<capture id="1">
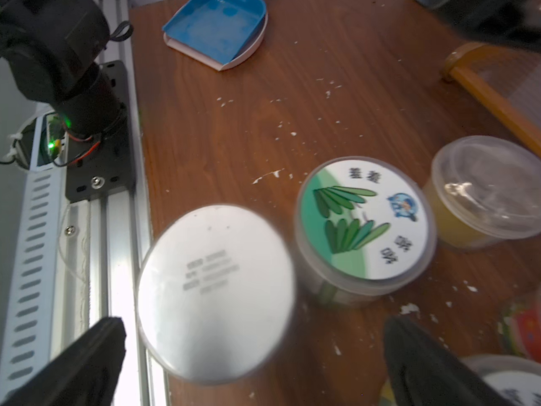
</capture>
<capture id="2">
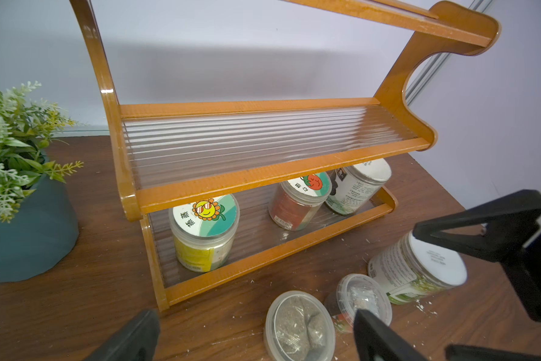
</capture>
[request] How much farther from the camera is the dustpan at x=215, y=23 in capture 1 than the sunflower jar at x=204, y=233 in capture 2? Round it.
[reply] 20 centimeters
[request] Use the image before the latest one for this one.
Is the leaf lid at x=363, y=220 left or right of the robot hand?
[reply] right
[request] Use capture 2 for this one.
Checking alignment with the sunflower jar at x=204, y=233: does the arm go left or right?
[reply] left
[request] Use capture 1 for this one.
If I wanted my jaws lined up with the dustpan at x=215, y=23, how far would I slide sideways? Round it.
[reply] left by 5 centimeters
